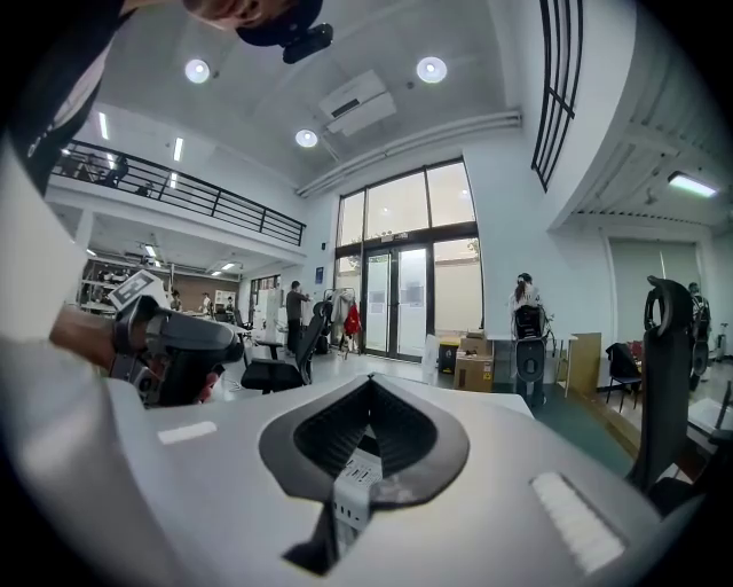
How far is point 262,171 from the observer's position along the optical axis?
356.4cm

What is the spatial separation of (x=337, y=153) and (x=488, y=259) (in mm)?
4158

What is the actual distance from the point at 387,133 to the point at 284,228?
346.8 cm

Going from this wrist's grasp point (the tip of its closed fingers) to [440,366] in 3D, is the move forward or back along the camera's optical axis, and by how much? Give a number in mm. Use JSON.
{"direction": "forward", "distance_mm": 2351}

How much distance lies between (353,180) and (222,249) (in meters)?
3.805

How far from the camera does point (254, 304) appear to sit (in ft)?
17.333

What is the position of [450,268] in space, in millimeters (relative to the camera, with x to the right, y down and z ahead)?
(1452, -378, 2913)

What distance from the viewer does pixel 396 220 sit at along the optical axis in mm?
3592

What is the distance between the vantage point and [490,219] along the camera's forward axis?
7.628 feet

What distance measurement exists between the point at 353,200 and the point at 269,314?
3.942 m

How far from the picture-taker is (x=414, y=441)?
0.065 meters

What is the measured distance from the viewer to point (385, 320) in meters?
3.462

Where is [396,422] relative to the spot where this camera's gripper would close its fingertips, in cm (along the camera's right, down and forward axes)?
(2.1, 1.7, -2.9)

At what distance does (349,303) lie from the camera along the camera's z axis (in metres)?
3.448

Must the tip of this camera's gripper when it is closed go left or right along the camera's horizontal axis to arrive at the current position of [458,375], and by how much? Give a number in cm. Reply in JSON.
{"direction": "right", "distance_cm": 110.6}

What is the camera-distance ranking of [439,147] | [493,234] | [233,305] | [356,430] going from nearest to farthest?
1. [356,430]
2. [493,234]
3. [439,147]
4. [233,305]

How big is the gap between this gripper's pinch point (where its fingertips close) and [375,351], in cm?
359.4

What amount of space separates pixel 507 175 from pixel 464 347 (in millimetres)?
2941

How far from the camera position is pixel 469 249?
2.766m

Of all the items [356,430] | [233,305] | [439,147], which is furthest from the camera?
[233,305]

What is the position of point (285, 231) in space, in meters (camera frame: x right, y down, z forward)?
(-2.269, -1.601, 4.293)

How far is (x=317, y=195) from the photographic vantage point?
4.741 m

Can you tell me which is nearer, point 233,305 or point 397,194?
point 397,194

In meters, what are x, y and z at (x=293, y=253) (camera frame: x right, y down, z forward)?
(-2.058, -0.981, 4.433)

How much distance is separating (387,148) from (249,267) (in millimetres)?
5296

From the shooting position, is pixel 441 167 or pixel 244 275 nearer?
pixel 441 167

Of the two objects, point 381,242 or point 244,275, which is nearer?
point 381,242
